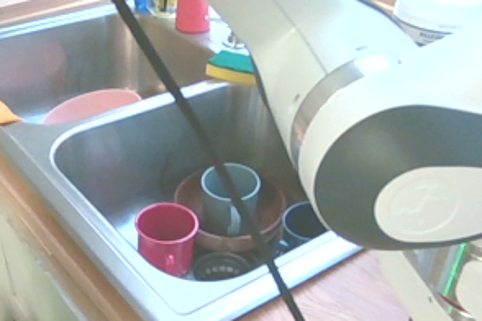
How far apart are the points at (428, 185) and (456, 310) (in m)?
0.142
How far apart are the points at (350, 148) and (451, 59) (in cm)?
6.5
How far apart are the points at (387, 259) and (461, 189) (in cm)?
21.7
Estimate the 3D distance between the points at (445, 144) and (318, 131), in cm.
5.9
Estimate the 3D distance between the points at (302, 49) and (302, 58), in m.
0.008
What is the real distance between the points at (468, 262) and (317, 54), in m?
0.145
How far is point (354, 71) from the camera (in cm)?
32.4
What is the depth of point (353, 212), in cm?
30.9
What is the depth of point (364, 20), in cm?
37.0
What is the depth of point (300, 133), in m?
0.336
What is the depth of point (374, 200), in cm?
30.2
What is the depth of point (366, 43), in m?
0.344
